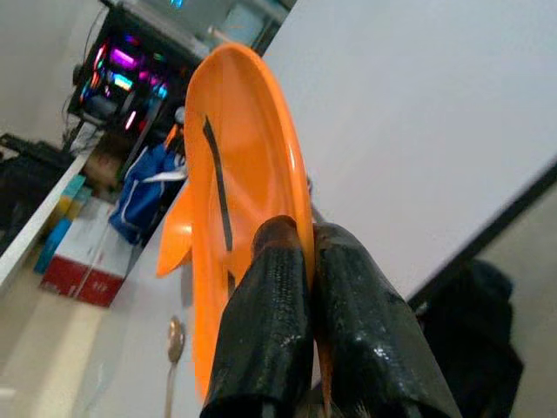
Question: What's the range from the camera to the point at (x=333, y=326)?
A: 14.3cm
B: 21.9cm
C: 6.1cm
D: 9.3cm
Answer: C: 6.1cm

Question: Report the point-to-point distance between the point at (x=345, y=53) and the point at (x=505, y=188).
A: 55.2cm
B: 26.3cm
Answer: B: 26.3cm

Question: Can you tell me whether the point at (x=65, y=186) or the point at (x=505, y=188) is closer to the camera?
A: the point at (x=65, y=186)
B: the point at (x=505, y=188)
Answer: B: the point at (x=505, y=188)

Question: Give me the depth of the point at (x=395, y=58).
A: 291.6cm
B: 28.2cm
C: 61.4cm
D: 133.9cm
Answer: B: 28.2cm

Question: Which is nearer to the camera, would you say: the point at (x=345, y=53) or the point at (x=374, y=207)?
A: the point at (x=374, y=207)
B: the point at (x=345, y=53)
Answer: A: the point at (x=374, y=207)

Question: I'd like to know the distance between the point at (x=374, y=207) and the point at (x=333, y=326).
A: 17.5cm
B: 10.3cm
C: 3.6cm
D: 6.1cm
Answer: A: 17.5cm

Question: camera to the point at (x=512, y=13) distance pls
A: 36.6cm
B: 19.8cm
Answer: B: 19.8cm

